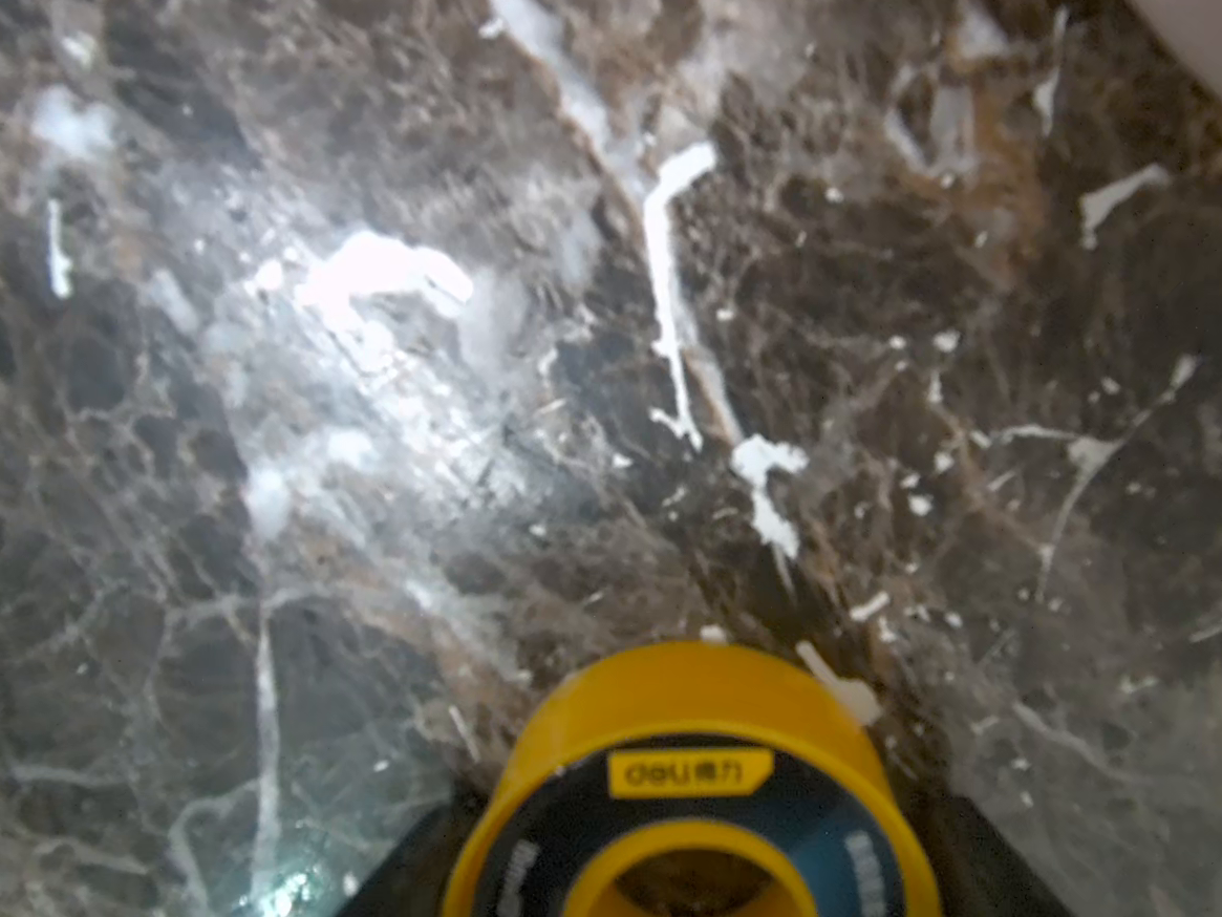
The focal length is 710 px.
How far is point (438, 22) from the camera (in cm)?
7.7
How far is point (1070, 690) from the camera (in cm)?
9.3
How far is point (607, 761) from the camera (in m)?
0.074
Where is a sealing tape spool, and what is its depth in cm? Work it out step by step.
Position in the image: (690, 748)
Opposite edges: (459, 856), (924, 856)
Size in the image = 924 − 459 = 465 px
Physical size ≈ 5.0 cm
Depth = focal length × physical size ÷ size in the image = 710 × 5.0 ÷ 465 = 7.6 cm
